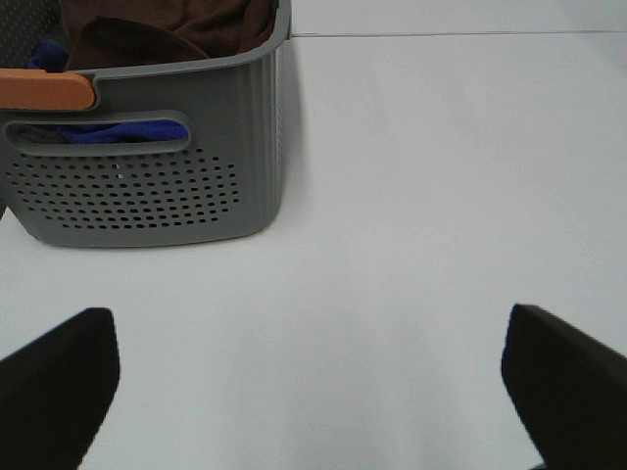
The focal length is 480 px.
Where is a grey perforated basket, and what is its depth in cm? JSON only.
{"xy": [197, 187], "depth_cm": 38.6}
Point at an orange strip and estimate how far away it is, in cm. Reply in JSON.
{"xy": [44, 90], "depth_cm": 29.2}
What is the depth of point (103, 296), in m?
0.413
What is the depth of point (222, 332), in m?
0.392
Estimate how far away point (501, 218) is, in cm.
47.7
